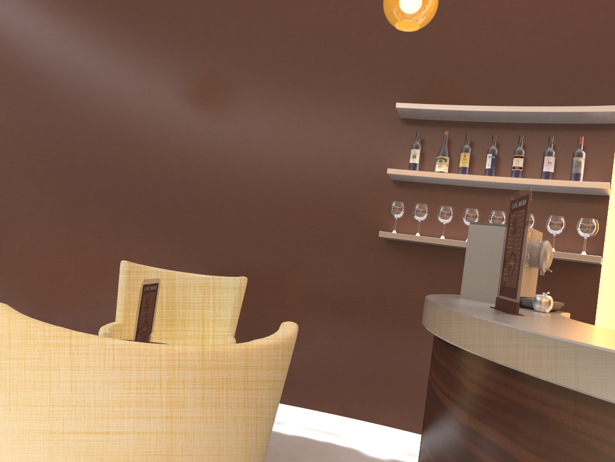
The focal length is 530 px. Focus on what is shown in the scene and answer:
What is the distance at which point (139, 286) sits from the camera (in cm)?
310

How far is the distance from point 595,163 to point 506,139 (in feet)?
1.82

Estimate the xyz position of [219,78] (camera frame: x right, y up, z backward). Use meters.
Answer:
(-0.67, 1.15, -4.04)

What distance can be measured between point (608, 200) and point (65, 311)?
3.79 meters

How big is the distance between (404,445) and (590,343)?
110 inches

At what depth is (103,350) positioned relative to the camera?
1017mm

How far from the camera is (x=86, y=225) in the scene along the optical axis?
13.1 feet

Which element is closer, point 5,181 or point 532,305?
point 532,305

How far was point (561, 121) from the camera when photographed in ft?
11.0

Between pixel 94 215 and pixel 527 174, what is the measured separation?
3.09 meters

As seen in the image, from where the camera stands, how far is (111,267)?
3991 millimetres

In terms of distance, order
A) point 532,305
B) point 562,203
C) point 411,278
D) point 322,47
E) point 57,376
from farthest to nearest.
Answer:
point 322,47, point 411,278, point 562,203, point 532,305, point 57,376

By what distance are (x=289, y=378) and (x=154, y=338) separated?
113cm

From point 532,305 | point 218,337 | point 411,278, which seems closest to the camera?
point 532,305

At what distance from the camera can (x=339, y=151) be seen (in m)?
3.88

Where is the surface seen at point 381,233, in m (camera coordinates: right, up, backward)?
(0.49, -0.01, -3.52)

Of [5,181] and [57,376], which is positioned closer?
[57,376]

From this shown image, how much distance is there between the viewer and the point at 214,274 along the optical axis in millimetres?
3963

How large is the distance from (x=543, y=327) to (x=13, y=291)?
3818 mm

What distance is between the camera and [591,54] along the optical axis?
3364mm

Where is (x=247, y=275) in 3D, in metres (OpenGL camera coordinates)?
(-0.45, -0.33, -3.94)

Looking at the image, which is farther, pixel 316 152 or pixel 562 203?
pixel 316 152

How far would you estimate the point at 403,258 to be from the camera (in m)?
3.71
